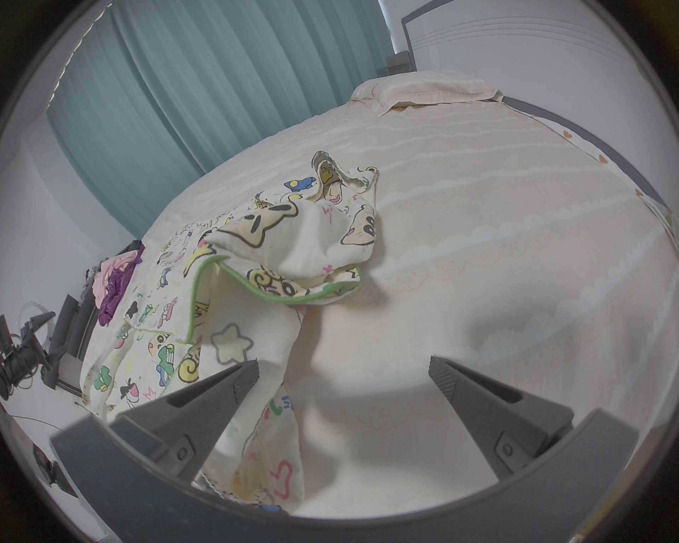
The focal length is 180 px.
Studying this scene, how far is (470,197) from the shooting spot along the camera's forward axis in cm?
14.3

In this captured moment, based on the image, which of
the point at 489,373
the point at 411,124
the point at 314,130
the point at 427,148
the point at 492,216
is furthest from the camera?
the point at 314,130

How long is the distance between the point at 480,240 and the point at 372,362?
117 millimetres

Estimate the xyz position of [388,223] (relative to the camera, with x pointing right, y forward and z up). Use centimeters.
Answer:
(4.3, 15.5, 4.2)

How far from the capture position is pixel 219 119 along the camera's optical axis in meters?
0.956

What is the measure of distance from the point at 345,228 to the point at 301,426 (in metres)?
0.137

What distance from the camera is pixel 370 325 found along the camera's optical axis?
0.110 metres

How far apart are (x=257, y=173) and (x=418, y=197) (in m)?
0.403

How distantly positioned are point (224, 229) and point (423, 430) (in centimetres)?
14.8

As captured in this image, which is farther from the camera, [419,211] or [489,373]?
[419,211]

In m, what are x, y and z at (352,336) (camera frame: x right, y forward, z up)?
(0.008, 0.110, -0.040)

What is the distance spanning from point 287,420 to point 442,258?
0.146m

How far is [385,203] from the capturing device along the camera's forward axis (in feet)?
0.570

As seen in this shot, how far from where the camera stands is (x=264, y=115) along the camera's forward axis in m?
1.014

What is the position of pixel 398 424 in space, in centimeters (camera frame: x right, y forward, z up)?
(3.0, 7.4, -7.7)

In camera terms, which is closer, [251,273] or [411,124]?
[251,273]

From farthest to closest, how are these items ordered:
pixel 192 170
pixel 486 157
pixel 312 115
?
pixel 192 170 > pixel 312 115 > pixel 486 157

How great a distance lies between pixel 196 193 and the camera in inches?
25.41

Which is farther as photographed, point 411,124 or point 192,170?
point 192,170

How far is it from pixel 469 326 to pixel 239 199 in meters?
0.399

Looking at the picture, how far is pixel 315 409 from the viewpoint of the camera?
0.090m

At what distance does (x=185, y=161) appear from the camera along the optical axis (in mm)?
1132

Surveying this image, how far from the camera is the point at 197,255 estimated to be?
0.075 metres
